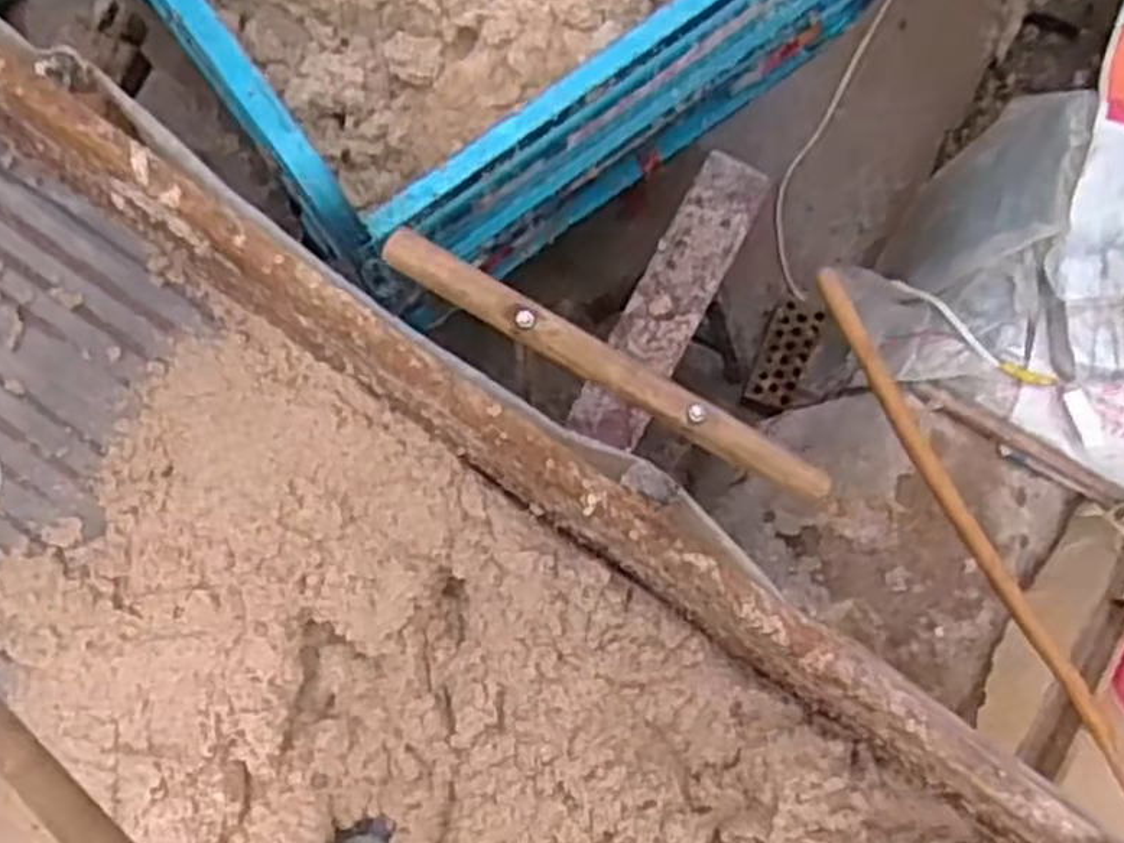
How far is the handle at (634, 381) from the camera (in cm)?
80.5
